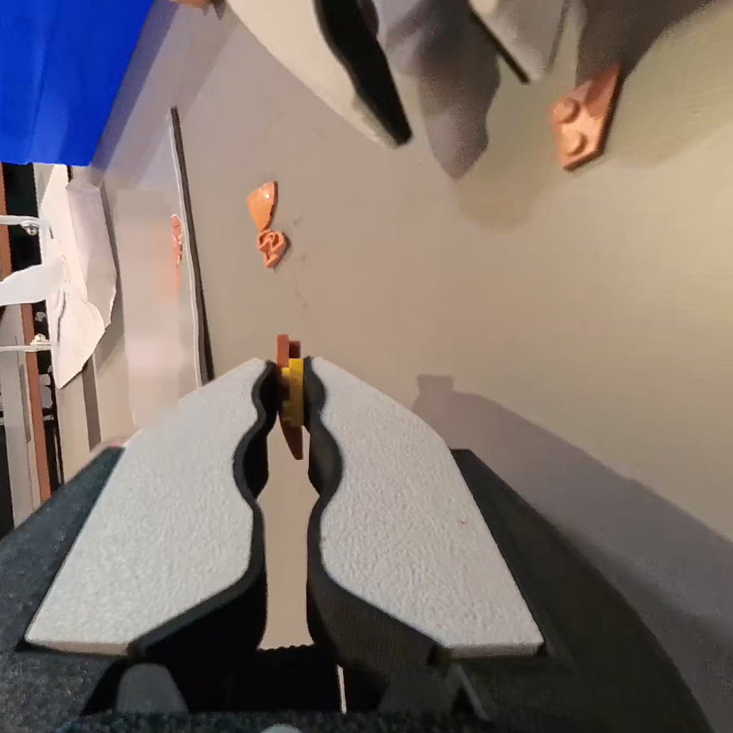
(1) Please report the distance between the lens and the point at (x=393, y=141). Measure in centimeters.
Solution: approximately 14.5 centimetres
(2) Please report the distance between the lens and the point at (x=456, y=199). Measure in centimeters.
Solution: approximately 16.2 centimetres
(3) Please report the distance between the lens and the point at (x=673, y=634). Measure in centimeters.
Solution: approximately 12.1 centimetres
(4) Please report the distance between the lens and the point at (x=384, y=559). Measure in centimeters.
Solution: approximately 7.3 centimetres
(5) Please report the distance between the lens and the point at (x=169, y=484). Measure in centimeters.
Solution: approximately 8.0 centimetres
(6) Please report the distance between the lens and the point at (x=377, y=170). Measure in centimeters.
Solution: approximately 18.5 centimetres
